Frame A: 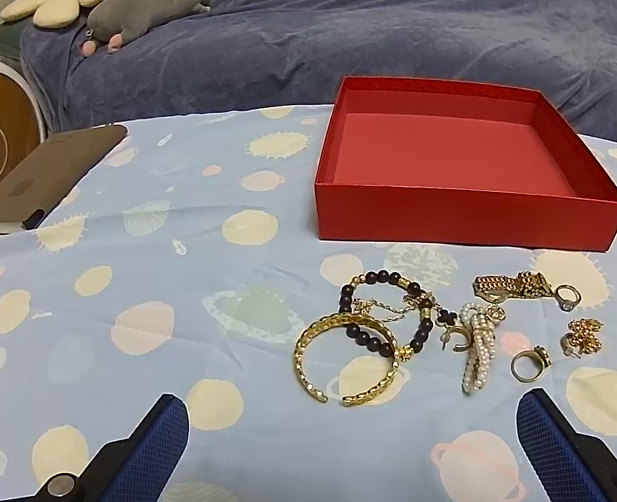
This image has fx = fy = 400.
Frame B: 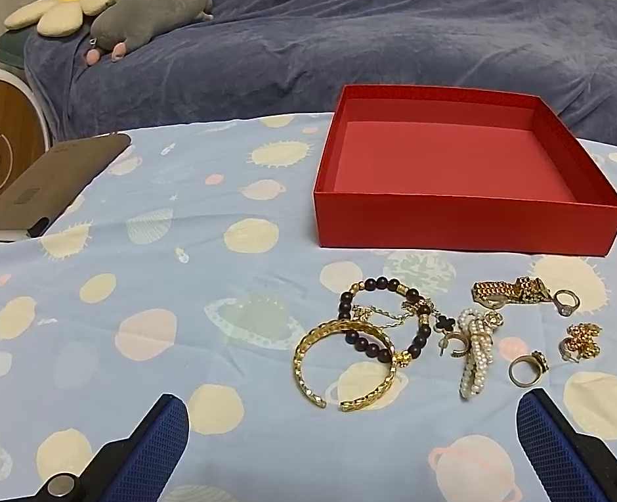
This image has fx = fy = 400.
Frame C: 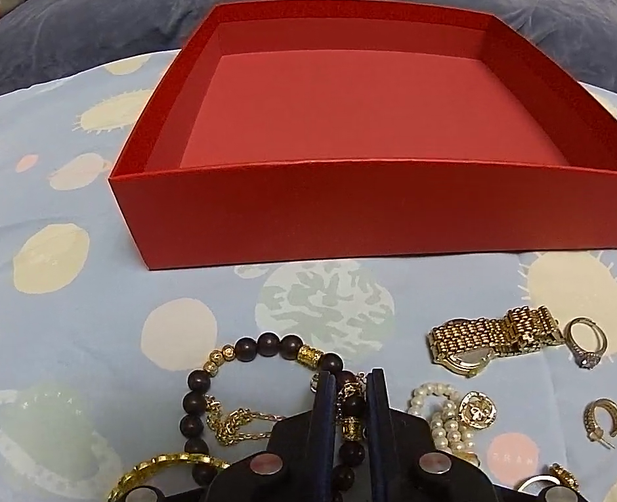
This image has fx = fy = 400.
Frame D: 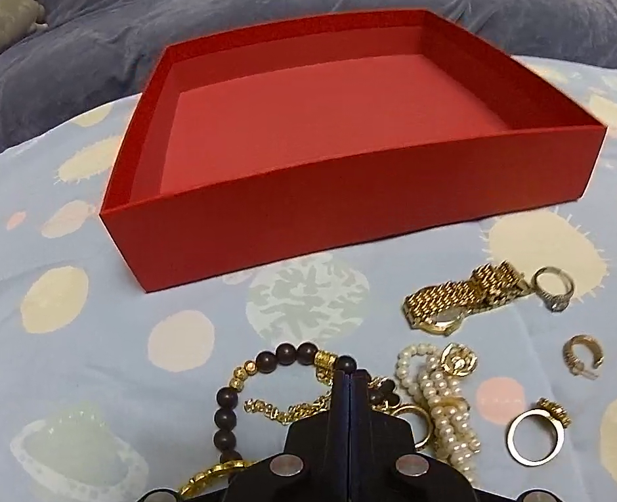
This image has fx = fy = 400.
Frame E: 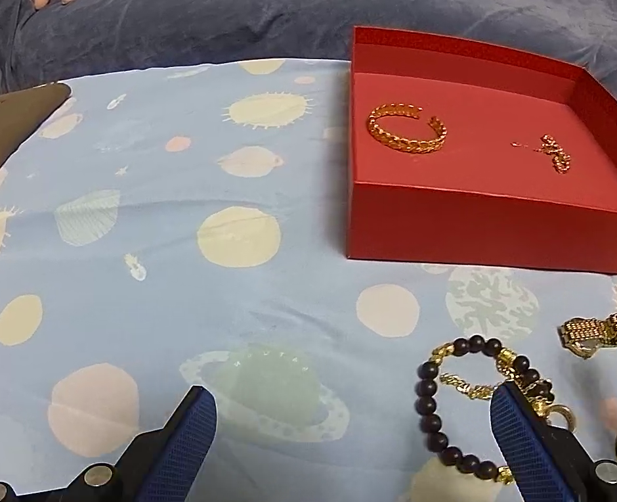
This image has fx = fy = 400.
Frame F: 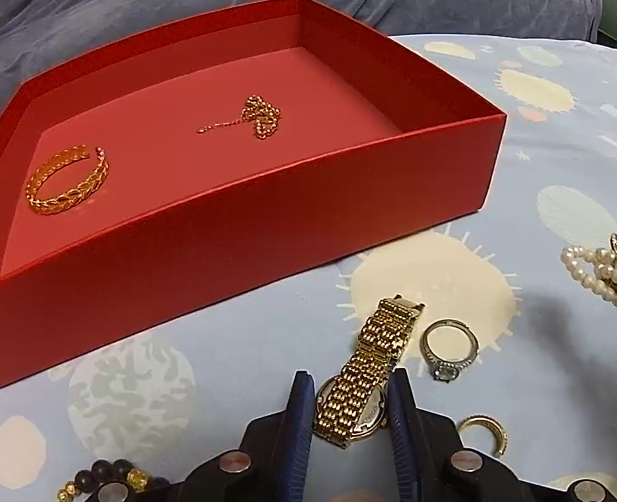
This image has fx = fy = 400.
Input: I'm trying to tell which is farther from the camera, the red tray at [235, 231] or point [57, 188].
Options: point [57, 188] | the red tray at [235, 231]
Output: point [57, 188]
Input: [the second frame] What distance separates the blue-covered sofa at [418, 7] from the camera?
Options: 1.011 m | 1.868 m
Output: 1.011 m
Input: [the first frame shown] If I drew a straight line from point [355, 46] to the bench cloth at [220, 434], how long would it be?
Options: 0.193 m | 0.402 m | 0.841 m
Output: 0.841 m
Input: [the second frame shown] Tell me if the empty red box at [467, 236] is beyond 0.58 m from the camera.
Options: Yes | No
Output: No
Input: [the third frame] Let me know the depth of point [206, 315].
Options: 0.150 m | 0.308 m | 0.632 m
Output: 0.150 m
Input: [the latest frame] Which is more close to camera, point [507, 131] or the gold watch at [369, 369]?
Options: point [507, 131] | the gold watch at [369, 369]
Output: the gold watch at [369, 369]
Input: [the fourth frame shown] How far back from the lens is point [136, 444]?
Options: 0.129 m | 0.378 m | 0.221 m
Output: 0.129 m
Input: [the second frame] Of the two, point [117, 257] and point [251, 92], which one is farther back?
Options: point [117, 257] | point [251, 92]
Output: point [251, 92]
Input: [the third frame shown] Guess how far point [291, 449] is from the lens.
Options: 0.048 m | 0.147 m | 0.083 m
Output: 0.083 m
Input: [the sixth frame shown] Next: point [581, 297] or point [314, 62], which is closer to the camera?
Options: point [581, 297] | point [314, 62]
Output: point [581, 297]
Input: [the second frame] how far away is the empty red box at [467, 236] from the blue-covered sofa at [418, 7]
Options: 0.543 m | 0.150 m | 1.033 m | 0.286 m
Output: 1.033 m
